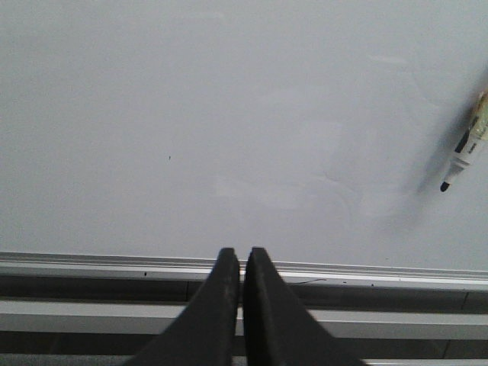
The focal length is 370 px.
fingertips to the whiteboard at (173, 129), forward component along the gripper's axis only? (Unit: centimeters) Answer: 16.3 centimeters.
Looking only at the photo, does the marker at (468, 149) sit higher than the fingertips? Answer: Yes.
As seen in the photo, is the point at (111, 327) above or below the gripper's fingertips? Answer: Below.
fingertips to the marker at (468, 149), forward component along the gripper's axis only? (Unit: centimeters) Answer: 15.8 centimeters.
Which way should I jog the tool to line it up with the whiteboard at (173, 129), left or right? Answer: Left.
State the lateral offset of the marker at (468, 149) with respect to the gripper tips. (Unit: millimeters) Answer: Right by 162 millimeters.
